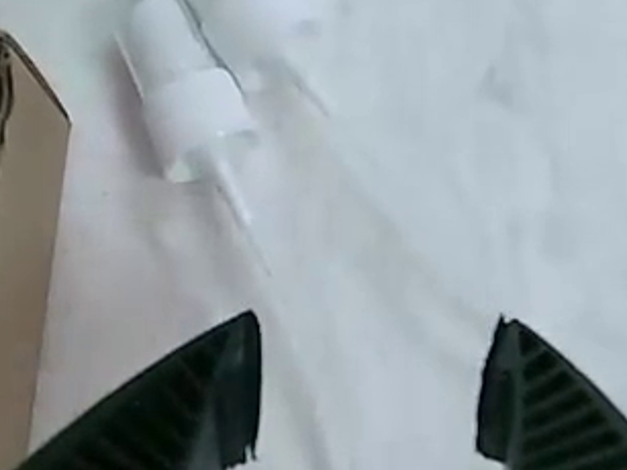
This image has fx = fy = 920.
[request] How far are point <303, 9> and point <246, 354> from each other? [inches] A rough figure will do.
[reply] Best guess: 5 in.
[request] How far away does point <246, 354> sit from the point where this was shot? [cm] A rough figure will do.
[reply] I'd estimate 14 cm.
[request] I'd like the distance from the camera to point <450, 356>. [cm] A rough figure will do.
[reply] It's about 21 cm away.
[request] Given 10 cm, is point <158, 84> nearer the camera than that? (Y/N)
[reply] N
